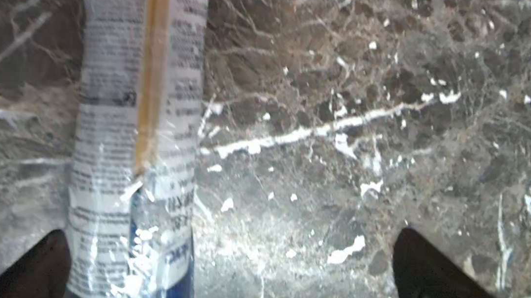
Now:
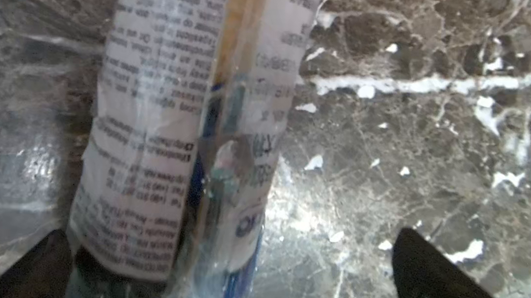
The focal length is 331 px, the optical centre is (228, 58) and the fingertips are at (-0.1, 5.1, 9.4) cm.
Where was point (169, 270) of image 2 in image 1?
[125, 294]
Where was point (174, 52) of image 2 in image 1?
[110, 162]
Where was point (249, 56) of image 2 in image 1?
[155, 154]
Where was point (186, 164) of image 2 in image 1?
[125, 226]
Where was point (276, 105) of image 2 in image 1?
[179, 177]
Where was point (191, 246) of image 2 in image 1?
[136, 276]
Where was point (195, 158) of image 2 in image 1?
[130, 221]
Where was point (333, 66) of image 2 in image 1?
[228, 137]
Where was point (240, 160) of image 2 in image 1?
[159, 216]
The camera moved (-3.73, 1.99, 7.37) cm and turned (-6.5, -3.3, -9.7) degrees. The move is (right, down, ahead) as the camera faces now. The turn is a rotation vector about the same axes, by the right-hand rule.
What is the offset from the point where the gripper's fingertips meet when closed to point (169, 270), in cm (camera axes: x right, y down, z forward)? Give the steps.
In image 1: (125, 294)
Lens distortion: small
Corrected for the turn = (125, 294) rotated by (6.5, 3.3, 9.7) degrees = (120, 221)
Shift in x = 120 - 169 = -49 px
Pixels from centre = 120 - 228 = -108 px
Depth = (focal length * move right - pixels from centre * move ahead) / shift = (331 * (-3.73) - (-108) * 7.37) / (-49) = (-1234.63 - (-795.96)) / (-49) = -438.67 / (-49) = 9.0 cm
Right of the camera: about -1.6 cm
Down from the camera: about 5.4 cm
Offset = (right, down, depth) - fingertips = (-1.6, 5.4, 9.0) - (-0.1, 5.1, 9.4) = (-1.5, 0.3, -0.4) cm
Between the fingers? yes
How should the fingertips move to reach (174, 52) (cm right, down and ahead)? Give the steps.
In image 1: (110, 162)
Lens distortion: small
Corrected for the turn = (110, 162) rotated by (6.5, 3.3, 9.7) degrees = (122, 102)
Shift in x = 122 - 174 = -52 px
Pixels from centre = 122 - 228 = -106 px
Depth = (focal length * move right - pixels from centre * move ahead) / shift = (331 * (-3.73) - (-106) * 7.37) / (-52) = (-1234.63 - (-781.22)) / (-52) = -453.41 / (-52) = 8.7 cm
Right of the camera = (x - centre x) * depth / focal length = (174 - 228) * 8.7 / 331 = -1.4 cm
Down from the camera = (y - centre y) * depth / focal length = (52 - 58) * 8.7 / 331 = -0.2 cm
Offset = (right, down, depth) - fingertips = (-1.4, -0.2, 8.7) - (-0.1, 5.1, 9.4) = (-1.3, -5.3, -0.7) cm
Between the fingers? no
